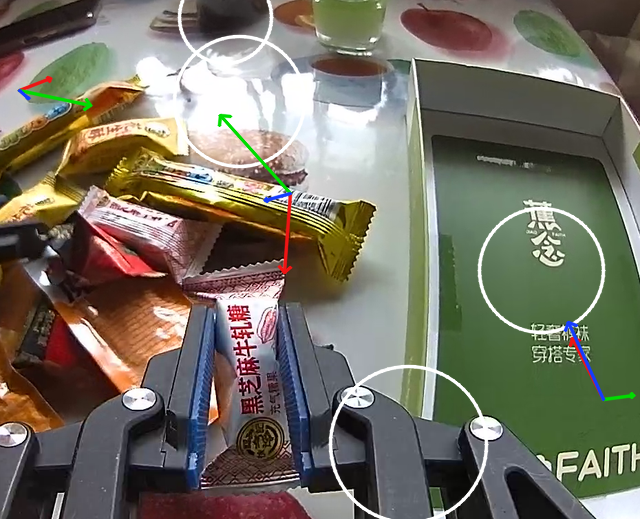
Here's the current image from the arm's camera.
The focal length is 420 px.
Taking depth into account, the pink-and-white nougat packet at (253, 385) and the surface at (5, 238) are 12.5 centimetres apart.
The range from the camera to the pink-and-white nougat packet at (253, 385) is 10.7 centimetres.
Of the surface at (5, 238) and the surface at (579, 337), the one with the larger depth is the surface at (579, 337).
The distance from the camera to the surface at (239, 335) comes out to 11.4 centimetres.
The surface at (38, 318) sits 15.3 centimetres from the camera.
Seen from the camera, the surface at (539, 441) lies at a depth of 14.2 centimetres.
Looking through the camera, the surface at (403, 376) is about 16.0 centimetres away.
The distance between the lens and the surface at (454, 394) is 15.4 centimetres.
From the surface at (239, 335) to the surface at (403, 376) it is 7.6 centimetres.
